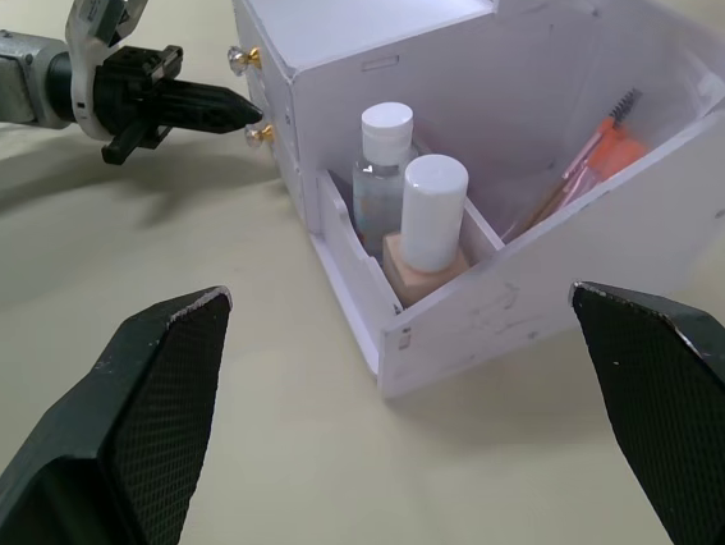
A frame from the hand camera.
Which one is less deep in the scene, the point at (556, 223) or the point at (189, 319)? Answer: the point at (189, 319)
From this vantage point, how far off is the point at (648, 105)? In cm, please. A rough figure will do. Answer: 27 cm
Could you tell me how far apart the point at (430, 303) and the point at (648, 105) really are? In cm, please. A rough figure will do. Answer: 17 cm
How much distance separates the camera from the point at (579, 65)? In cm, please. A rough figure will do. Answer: 31 cm
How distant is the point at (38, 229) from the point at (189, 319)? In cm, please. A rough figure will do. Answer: 33 cm
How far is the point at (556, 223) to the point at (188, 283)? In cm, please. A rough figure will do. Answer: 22 cm
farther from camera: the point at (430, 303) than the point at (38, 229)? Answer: nope
